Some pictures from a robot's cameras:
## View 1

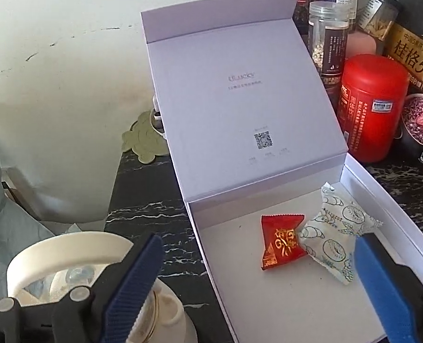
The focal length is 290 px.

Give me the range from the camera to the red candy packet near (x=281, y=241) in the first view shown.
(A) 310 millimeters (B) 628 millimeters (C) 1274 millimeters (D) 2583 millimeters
A
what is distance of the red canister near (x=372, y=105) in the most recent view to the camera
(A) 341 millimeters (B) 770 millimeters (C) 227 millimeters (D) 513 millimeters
A
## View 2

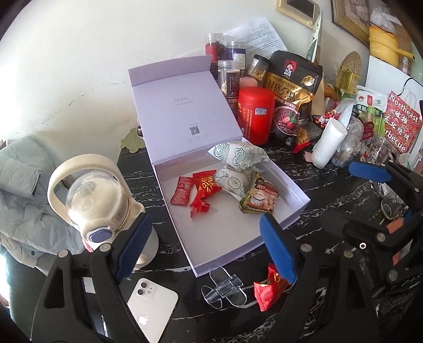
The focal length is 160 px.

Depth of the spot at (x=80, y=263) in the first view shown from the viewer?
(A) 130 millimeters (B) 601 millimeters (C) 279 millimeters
A
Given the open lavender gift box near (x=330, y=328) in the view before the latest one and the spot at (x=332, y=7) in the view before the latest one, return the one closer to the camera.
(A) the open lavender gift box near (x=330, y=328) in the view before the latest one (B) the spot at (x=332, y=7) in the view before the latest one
A
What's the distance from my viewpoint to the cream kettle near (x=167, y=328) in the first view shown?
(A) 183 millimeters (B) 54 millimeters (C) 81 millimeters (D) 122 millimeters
A
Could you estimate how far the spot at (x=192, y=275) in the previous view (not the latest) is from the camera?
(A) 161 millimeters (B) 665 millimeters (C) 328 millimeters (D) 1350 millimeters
C
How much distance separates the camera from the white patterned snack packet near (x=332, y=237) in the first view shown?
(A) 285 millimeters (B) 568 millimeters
A
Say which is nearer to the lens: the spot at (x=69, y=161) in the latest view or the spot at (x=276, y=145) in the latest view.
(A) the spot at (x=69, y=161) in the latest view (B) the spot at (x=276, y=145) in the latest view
A
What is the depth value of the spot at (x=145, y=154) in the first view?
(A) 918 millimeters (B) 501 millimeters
B
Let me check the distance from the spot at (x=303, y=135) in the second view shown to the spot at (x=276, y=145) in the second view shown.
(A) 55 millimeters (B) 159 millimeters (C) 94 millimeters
C
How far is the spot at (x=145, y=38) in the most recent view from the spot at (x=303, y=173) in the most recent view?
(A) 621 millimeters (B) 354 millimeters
A
